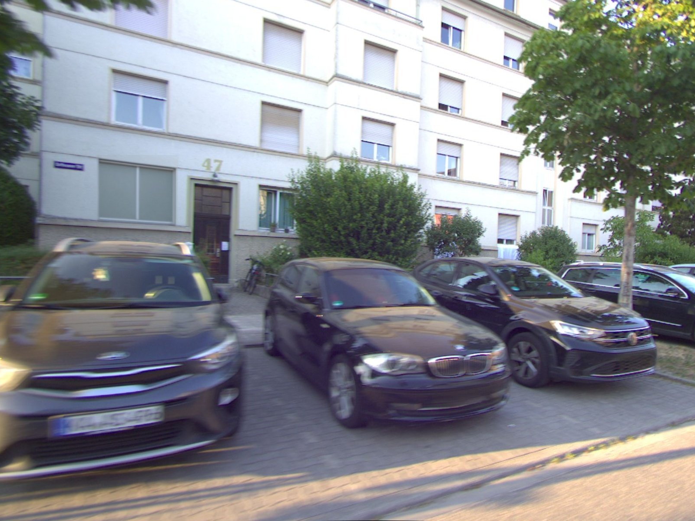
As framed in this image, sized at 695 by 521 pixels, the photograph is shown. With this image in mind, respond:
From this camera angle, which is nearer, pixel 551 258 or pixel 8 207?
pixel 8 207

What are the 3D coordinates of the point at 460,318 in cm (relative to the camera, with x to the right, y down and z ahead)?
(118, 58, 439)

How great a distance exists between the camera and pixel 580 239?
2539 cm

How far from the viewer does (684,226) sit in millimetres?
26038

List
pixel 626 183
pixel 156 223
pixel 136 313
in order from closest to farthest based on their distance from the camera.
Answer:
pixel 136 313
pixel 626 183
pixel 156 223

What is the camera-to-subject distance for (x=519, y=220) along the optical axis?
22608mm

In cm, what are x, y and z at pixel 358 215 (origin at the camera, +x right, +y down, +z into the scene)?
(34, -132, 1310)

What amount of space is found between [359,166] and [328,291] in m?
8.34

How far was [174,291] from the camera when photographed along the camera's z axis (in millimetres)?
4320

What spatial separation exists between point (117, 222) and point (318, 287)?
11867mm

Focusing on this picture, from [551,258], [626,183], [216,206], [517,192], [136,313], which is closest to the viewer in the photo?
[136,313]

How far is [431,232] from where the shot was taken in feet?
59.8

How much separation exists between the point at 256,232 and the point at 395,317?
1298cm

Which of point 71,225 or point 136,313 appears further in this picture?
point 71,225

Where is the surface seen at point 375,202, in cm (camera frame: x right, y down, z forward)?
(89, -175, 1345)

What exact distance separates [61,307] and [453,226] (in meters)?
15.8

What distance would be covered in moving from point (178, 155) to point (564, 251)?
54.1 feet

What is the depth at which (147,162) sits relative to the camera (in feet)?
48.3

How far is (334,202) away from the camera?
13.2 metres

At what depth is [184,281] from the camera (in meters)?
4.91

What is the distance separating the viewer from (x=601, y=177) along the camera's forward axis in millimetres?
7652

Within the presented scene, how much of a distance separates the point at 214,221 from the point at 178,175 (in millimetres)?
1967

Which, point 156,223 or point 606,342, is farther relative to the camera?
point 156,223
